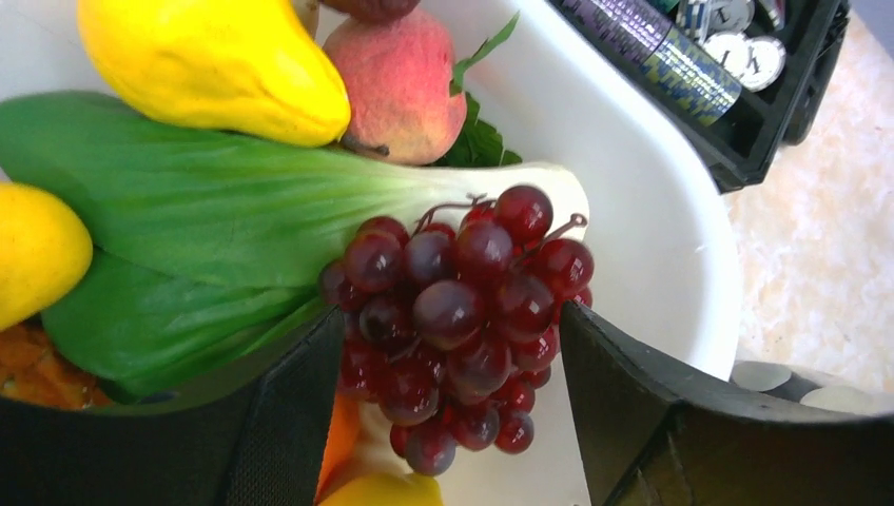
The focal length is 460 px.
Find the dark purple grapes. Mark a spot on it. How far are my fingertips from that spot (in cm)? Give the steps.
Where the fingertips would meet: at (454, 312), depth ≈ 14.9 cm
Dark purple grapes: at (453, 306), depth ≈ 14.0 cm
Forward = object depth − fingertip depth = 14.0 − 14.9 = -0.9 cm
Right of the fingertips ≈ 0.0 cm
Down from the fingertips ≈ -0.3 cm
Distance = √(forward² + right² + down²) = √((-0.9)² + 0.0² + (-0.3)²) = 0.9 cm
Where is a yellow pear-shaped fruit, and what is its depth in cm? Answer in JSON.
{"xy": [211, 63], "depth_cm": 14.5}
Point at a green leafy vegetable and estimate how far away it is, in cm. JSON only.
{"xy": [211, 211], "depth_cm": 16.4}
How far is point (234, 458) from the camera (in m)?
0.07
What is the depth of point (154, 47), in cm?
13.8
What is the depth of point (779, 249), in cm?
38.9
